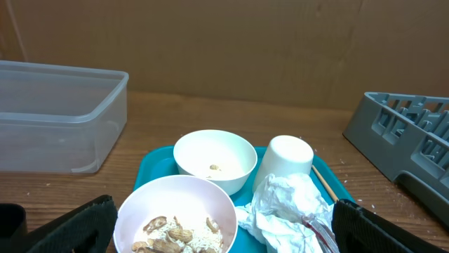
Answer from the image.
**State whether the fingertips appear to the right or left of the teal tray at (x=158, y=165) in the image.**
right

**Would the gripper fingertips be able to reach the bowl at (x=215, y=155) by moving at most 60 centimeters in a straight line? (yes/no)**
yes

